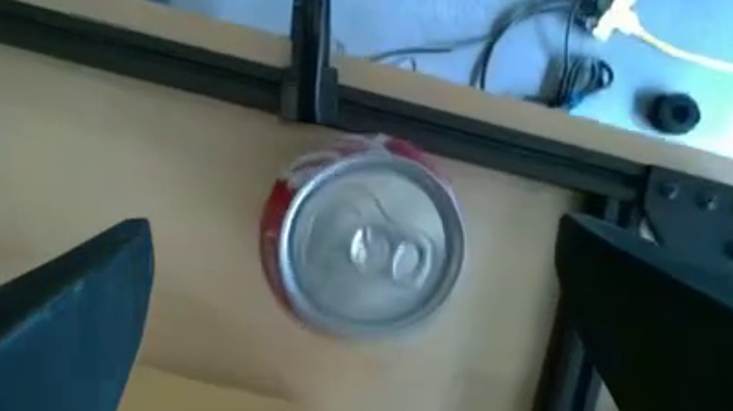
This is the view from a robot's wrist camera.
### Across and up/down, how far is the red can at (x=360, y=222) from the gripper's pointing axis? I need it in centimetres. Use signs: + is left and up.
[-0.7, -2.9]

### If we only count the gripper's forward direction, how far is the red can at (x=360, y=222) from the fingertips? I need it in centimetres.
6.9

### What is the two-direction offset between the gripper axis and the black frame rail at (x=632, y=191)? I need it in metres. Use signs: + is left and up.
[-0.150, -0.064]

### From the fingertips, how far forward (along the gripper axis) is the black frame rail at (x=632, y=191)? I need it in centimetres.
16.9

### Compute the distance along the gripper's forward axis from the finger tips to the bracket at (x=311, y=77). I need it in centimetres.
17.5

